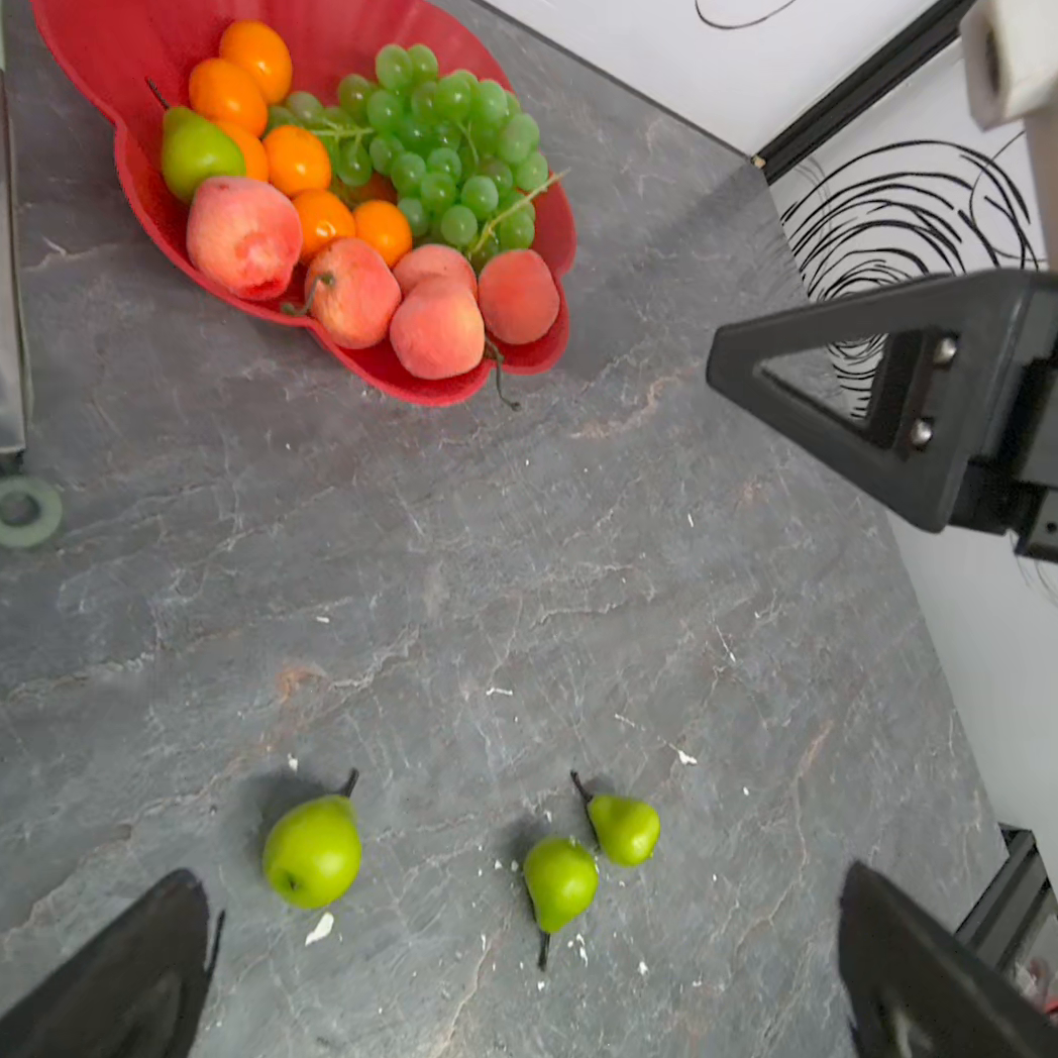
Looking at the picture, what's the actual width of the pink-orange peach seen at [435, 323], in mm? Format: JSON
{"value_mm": 40}

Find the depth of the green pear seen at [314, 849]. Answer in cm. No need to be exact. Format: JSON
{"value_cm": 22}

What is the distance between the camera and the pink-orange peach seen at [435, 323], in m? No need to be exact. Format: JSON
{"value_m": 0.29}

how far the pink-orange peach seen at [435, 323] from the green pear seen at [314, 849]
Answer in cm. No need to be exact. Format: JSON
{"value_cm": 19}

